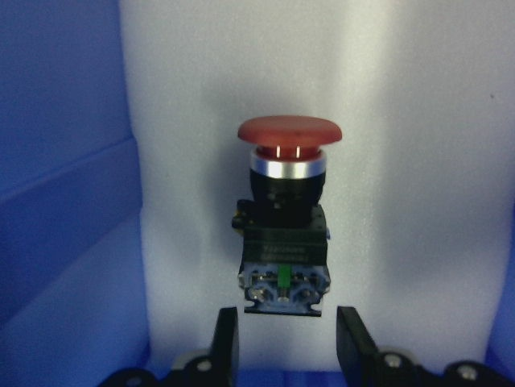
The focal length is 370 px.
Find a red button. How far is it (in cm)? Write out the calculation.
Pixel: (283, 137)
Opposite edges: (239, 137), (341, 137)
Span in pixels = 341 - 239 = 102 px
Real span ≈ 3.8 cm
Distance = focal length × real span / span in pixels = 370 × 3.8 / 102 = 13.8 cm
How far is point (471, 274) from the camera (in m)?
0.18
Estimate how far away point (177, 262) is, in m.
0.19
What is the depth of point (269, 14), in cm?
15.1
